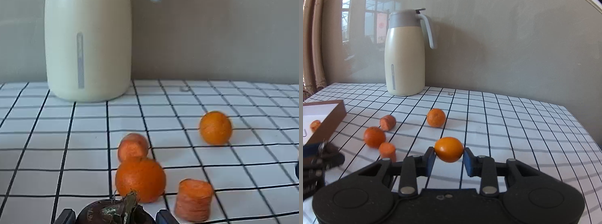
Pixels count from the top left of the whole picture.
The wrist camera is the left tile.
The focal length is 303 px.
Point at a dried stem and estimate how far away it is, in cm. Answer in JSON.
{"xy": [125, 214], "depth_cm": 13.1}
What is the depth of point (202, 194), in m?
0.230
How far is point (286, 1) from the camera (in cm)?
49.2
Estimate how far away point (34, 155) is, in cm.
32.5
